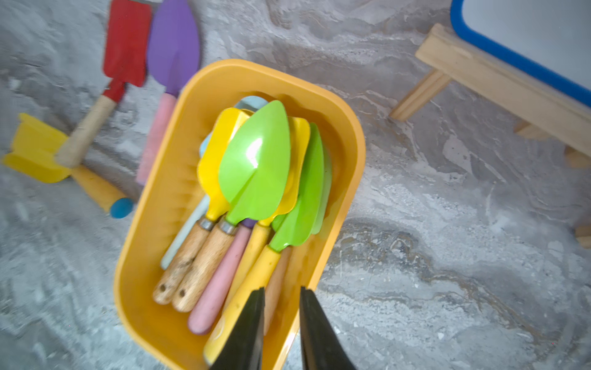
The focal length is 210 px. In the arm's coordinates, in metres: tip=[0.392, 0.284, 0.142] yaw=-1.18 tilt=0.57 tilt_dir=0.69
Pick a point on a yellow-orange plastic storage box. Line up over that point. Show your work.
Yellow-orange plastic storage box: at (231, 80)
Spot straight below the gripper: (306, 245)
Offset right in the picture: about -0.063 m
Offset up in the picture: about 0.143 m
Picture right, in the arm's axes = (cos(yaw), sin(yaw)) = (cos(-1.18), sin(-1.18)) = (0.381, -0.925)
Picture up, in the arm's axes = (-sin(yaw), cos(yaw)) = (0.925, 0.381)
Move = offset right * picture right + offset up * picture up = -0.063 * (0.381, -0.925) + 0.143 * (0.925, 0.381) = (0.108, 0.113) m
New position = tip + move = (0.392, 0.284) + (0.108, 0.113) = (0.500, 0.397) m
Length of the move = sqrt(0.108^2 + 0.113^2) = 0.156 m
Lined up before moving (within 0.02 m)? 0.156 >= 0.02, so no
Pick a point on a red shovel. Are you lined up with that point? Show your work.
Red shovel: at (128, 31)
Spot straight below the gripper: (306, 245)
Offset right in the picture: about -0.219 m
Offset up in the picture: about 0.236 m
Picture right, in the arm's axes = (cos(yaw), sin(yaw)) = (cos(-1.18), sin(-1.18)) = (0.381, -0.925)
Picture up, in the arm's axes = (-sin(yaw), cos(yaw)) = (0.925, 0.381)
Move = offset right * picture right + offset up * picture up = -0.219 * (0.381, -0.925) + 0.236 * (0.925, 0.381) = (0.135, 0.292) m
New position = tip + move = (0.392, 0.284) + (0.135, 0.292) = (0.527, 0.576) m
Length of the move = sqrt(0.135^2 + 0.292^2) = 0.322 m
Lined up (within 0.02 m)? 0.322 >= 0.02, so no
